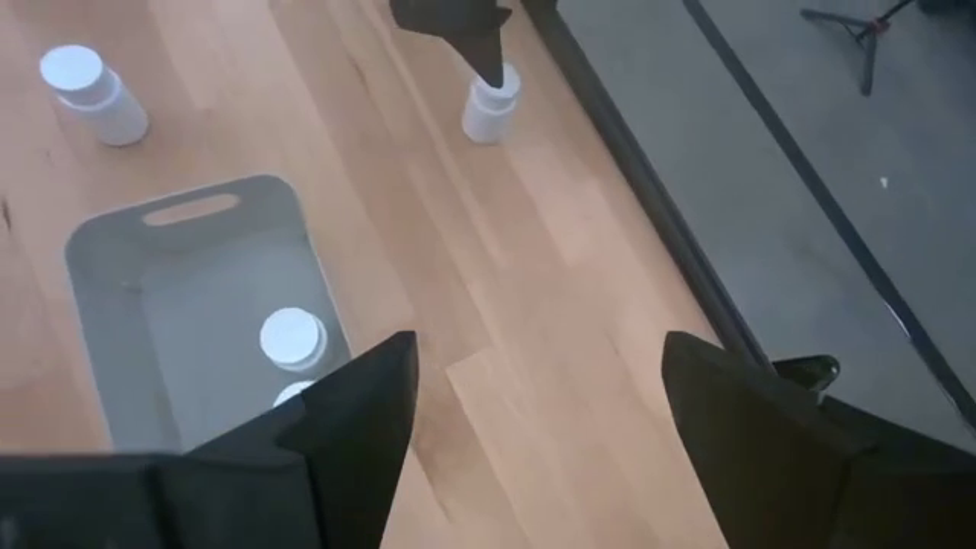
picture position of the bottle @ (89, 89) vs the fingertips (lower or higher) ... higher
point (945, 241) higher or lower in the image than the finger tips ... higher
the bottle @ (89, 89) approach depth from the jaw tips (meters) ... 0.26
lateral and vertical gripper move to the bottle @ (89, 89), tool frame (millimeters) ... left 287; up 56
